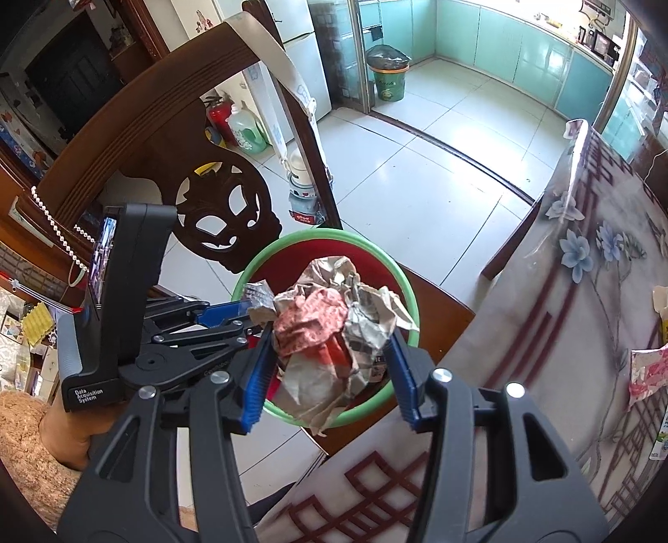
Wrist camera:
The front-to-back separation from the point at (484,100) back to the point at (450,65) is 0.30 meters.
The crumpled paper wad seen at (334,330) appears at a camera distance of 0.10 meters.
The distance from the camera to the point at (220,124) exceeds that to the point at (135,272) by 1.27 meters.
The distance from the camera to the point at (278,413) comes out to 0.24 meters.
